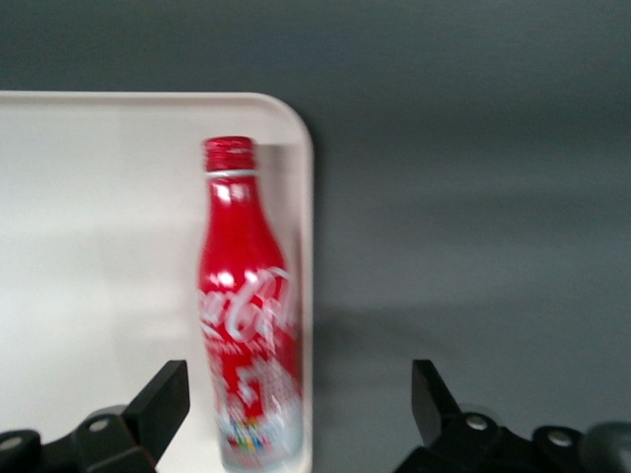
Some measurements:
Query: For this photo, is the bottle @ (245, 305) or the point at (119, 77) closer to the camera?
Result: the bottle @ (245, 305)
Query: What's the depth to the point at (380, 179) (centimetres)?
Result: 24.3 centimetres
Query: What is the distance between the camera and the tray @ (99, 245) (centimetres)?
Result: 24.4 centimetres
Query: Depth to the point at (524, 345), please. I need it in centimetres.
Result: 26.2 centimetres
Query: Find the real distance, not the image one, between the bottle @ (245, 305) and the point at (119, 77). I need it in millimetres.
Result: 160 millimetres
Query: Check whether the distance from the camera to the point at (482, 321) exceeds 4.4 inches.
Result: yes
